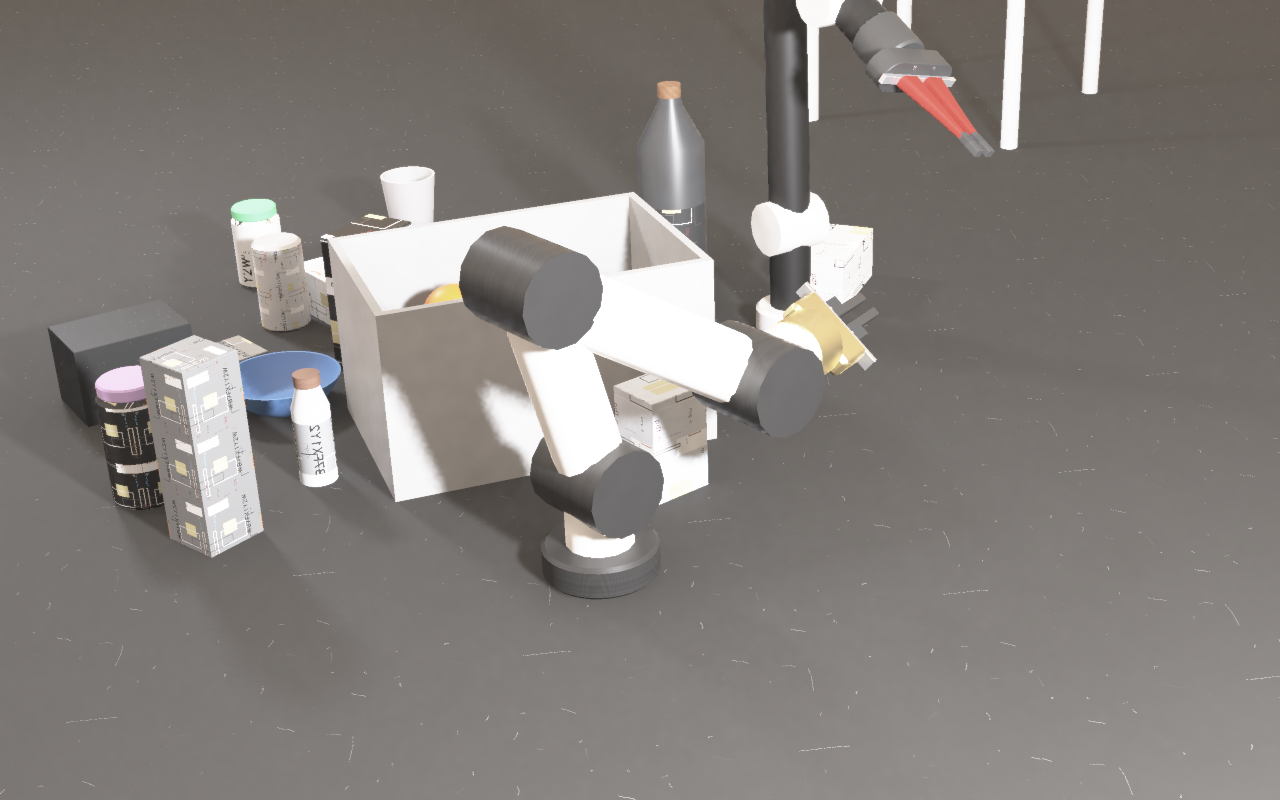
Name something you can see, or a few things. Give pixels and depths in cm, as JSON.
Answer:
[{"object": "box", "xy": [842, 262], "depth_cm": 236.2}]

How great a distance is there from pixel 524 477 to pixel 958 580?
51.0cm

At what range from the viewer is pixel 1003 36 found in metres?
3.703

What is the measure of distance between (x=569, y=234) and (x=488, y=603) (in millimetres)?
585

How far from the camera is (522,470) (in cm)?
199.0

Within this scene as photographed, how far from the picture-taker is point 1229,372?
7.124ft

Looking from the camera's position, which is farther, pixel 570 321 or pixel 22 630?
pixel 22 630

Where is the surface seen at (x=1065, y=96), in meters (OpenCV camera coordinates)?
(0.784, -0.559, 3.283)

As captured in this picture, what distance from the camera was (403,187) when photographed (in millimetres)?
2610

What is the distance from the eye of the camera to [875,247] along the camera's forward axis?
2.608 metres

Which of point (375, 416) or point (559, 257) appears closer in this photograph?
point (559, 257)

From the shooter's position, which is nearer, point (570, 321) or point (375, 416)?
point (570, 321)

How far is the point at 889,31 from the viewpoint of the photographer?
1.968 meters

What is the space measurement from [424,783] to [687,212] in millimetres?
1035

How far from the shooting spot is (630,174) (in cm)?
296.3

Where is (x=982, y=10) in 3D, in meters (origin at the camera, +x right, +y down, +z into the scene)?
(0.753, -0.856, 3.918)

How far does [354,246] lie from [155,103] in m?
1.577

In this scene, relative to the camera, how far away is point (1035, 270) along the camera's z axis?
2.501 m
